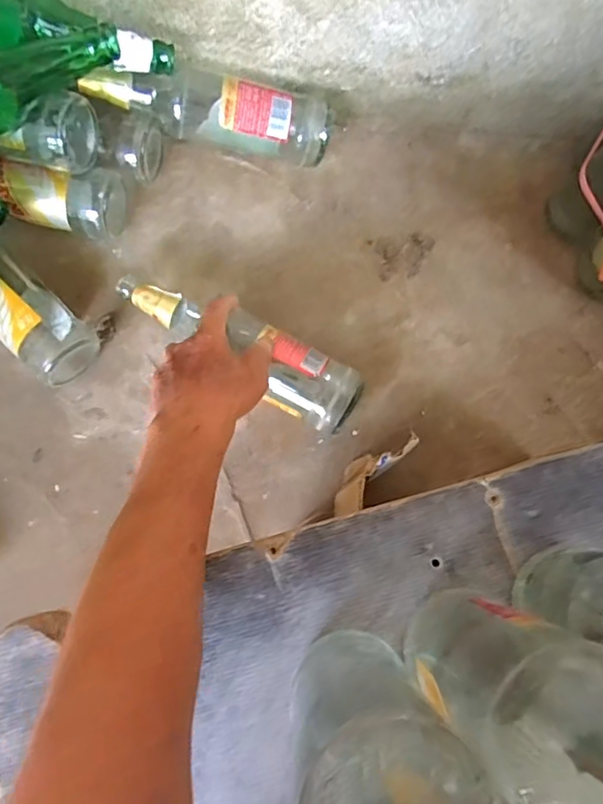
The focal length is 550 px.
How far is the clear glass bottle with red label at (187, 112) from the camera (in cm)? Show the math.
Edge pixels: (78, 80), (329, 139)
Physical size ≈ 26.5 cm
Size in pixels = √((329 − 78)² + (139 − 80)²) = 258 px
Depth = focal length × physical size / size in pixels = 550 × 26.5 / 258 = 56.5 cm
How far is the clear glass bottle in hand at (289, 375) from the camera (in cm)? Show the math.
Edge pixels: (119, 280), (354, 409)
Physical size ≈ 27.1 cm
Size in pixels = √((354 − 119)² + (409 − 280)²) = 268 px
Depth = focal length × physical size / size in pixels = 550 × 27.1 / 268 = 55.6 cm
